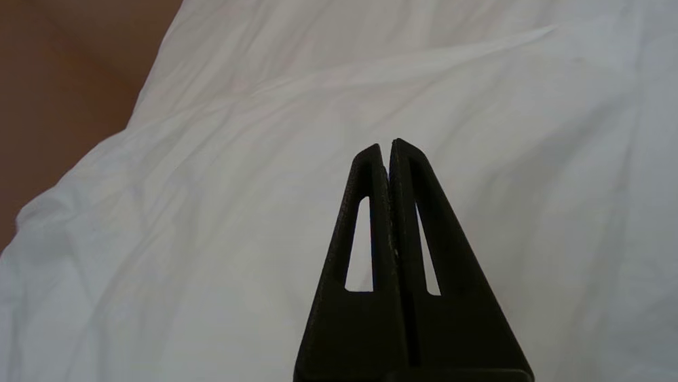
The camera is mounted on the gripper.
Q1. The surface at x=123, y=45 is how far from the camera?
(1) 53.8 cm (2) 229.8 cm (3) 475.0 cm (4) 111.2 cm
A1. (2)

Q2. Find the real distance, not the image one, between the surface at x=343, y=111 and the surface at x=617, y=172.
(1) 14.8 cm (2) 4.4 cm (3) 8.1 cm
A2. (1)

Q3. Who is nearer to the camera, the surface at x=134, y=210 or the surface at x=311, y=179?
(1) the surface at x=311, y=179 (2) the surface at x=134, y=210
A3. (1)

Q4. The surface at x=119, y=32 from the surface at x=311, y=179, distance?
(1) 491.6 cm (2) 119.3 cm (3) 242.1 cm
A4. (3)

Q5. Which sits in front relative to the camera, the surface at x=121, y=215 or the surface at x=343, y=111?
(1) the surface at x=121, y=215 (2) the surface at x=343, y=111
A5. (2)

